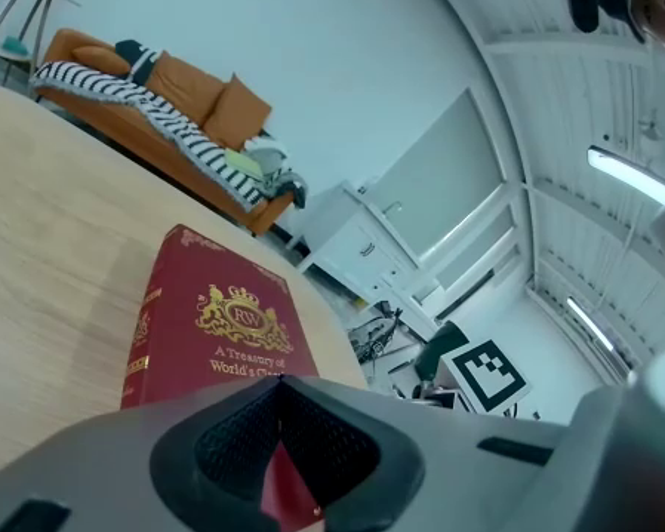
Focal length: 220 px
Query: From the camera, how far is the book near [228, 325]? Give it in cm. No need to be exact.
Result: Approximately 18 cm
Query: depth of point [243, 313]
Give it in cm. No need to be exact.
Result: Approximately 21 cm
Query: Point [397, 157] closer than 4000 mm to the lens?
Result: Yes
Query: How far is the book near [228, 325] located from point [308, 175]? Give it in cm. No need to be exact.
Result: Approximately 199 cm
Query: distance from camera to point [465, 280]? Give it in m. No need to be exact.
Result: Approximately 3.89 m
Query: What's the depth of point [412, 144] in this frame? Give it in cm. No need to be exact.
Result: Approximately 211 cm
